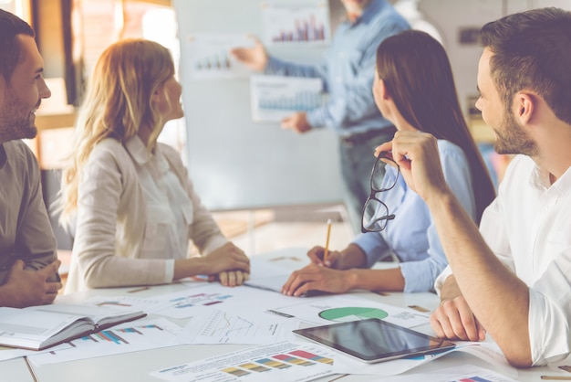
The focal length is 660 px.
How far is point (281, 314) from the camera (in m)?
1.399
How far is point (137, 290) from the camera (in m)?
1.730
